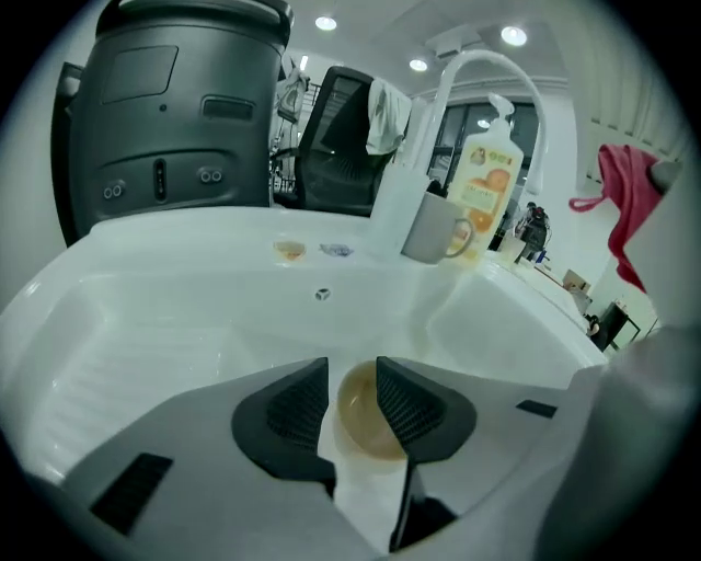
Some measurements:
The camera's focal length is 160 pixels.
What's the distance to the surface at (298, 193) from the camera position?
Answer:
65.2 centimetres
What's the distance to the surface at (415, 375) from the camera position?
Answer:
7.1 centimetres
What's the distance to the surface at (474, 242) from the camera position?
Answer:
22.9 centimetres
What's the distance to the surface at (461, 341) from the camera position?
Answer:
27.2 centimetres
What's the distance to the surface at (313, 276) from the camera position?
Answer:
16.6 centimetres
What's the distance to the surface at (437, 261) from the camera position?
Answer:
23.6 centimetres
